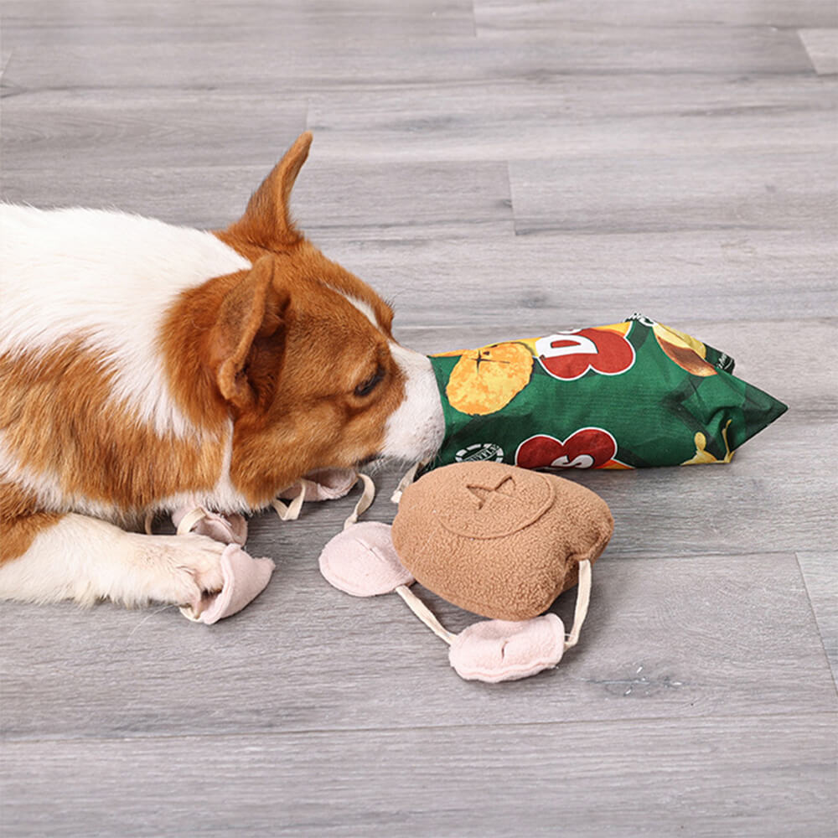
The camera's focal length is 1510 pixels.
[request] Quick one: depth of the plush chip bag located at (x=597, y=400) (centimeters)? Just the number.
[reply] 103.2
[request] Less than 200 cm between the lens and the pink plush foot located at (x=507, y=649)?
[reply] Yes
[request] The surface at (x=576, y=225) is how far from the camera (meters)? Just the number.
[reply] 1.349
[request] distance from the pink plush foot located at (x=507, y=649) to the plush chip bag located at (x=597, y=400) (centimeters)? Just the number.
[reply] 19.0
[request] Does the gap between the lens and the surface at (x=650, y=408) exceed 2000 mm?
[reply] No
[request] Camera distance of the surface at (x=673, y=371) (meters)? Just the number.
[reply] 1.035
